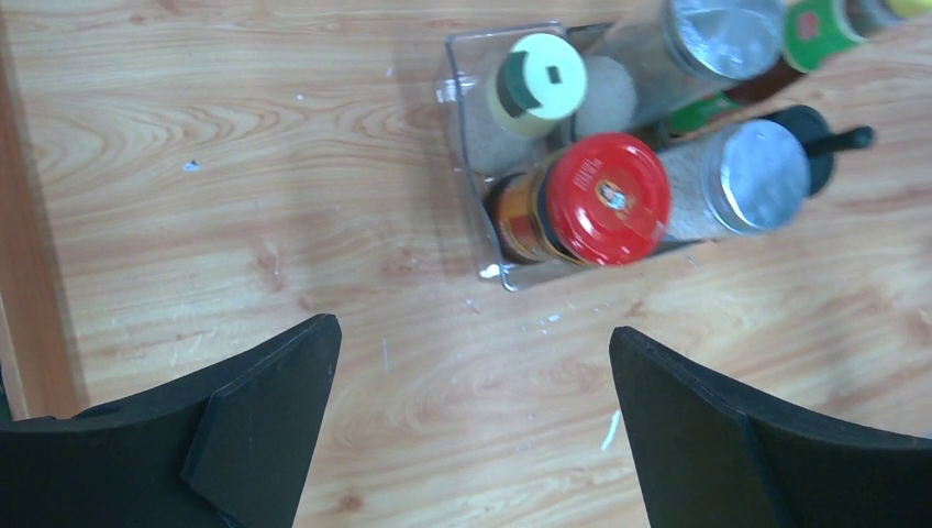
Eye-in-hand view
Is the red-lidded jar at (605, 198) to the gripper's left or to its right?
right

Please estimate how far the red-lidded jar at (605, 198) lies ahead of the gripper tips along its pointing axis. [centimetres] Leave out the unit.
9.1

